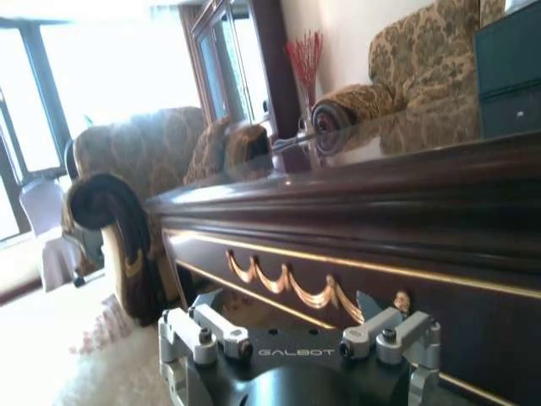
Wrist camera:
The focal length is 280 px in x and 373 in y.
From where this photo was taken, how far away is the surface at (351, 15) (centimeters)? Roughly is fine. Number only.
247
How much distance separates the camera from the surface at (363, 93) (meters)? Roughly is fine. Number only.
2.01
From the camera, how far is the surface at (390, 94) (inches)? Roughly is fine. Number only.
83
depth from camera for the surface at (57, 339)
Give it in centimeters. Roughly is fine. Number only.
168
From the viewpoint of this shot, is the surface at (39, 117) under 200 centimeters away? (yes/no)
No.
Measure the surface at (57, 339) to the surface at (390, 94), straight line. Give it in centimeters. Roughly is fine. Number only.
261
